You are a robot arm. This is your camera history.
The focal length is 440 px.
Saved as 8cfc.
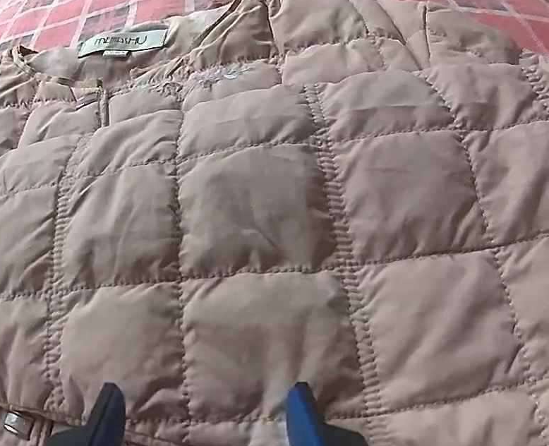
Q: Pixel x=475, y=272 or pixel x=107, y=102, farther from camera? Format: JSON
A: {"answer": "pixel x=107, y=102"}
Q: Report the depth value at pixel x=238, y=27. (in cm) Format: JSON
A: {"answer_cm": 24.1}
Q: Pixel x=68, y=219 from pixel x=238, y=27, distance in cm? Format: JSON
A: {"answer_cm": 15.4}
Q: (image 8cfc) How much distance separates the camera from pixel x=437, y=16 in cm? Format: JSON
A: {"answer_cm": 22.8}
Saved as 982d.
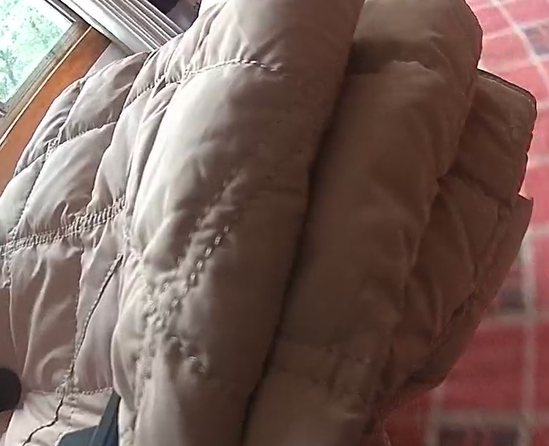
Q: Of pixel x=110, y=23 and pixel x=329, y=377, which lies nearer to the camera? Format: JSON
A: {"answer": "pixel x=329, y=377"}
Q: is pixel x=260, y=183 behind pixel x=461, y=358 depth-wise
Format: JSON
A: {"answer": false}
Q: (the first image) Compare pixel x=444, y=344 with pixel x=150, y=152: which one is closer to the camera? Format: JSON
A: {"answer": "pixel x=444, y=344"}
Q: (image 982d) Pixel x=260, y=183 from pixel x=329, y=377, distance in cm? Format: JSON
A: {"answer_cm": 3.5}
